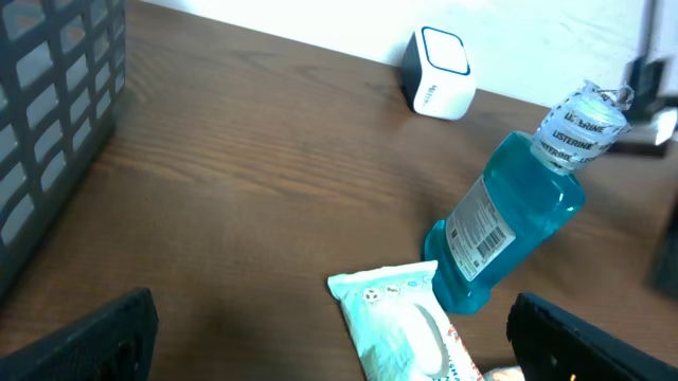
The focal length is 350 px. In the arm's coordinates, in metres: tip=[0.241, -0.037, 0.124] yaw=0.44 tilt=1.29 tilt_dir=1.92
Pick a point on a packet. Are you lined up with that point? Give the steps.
Packet: at (410, 348)
Going straight down, the gripper lands: below the picture
Error right in the picture ≈ 0.075 m
Error up in the picture ≈ 0.039 m
Picture right, in the arm's axes = (cos(yaw), sin(yaw)) = (cos(0.44), sin(0.44)) = (0.905, 0.426)
Picture up, in the arm's axes = (-sin(yaw), cos(yaw)) = (-0.426, 0.905)
Move = error right × picture right + error up × picture up = 0.075 × (0.905, 0.426) + 0.039 × (-0.426, 0.905) = (0.051, 0.067) m
New position = tip + move = (0.241, -0.037) + (0.051, 0.067) = (0.292, 0.030) m
Distance to move = √(0.051² + 0.067²) = 0.084 m
Lined up (within 0.02 m)? 0.084 ≥ 0.02, so no
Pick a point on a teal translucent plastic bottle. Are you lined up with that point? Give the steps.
Teal translucent plastic bottle: at (535, 195)
Going straight down, the gripper lands: below the picture
Error right in the picture ≈ 0.126 m
Error up in the picture ≈ 0.102 m
Picture right, in the arm's axes = (cos(yaw), sin(yaw)) = (cos(0.44), sin(0.44)) = (0.905, 0.426)
Picture up, in the arm's axes = (-sin(yaw), cos(yaw)) = (-0.426, 0.905)
Move = error right × picture right + error up × picture up = 0.126 × (0.905, 0.426) + 0.102 × (-0.426, 0.905) = (0.071, 0.146) m
New position = tip + move = (0.241, -0.037) + (0.071, 0.146) = (0.312, 0.109) m
Distance to move = √(0.071² + 0.146²) = 0.162 m
Lined up (within 0.02 m)? 0.162 ≥ 0.02, so no
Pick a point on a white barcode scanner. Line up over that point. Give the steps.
White barcode scanner: at (436, 72)
Going straight down, the gripper lands: below the picture
Error right in the picture ≈ 0.150 m
Error up in the picture ≈ 0.396 m
Picture right, in the arm's axes = (cos(yaw), sin(yaw)) = (cos(0.44), sin(0.44)) = (0.905, 0.426)
Picture up, in the arm's axes = (-sin(yaw), cos(yaw)) = (-0.426, 0.905)
Move = error right × picture right + error up × picture up = 0.150 × (0.905, 0.426) + 0.396 × (-0.426, 0.905) = (-0.033, 0.422) m
New position = tip + move = (0.241, -0.037) + (-0.033, 0.422) = (0.208, 0.385) m
Distance to move = √((-0.033)² + 0.422²) = 0.423 m
Lined up to begin with (within 0.02 m)? 0.423 ≥ 0.02, so no
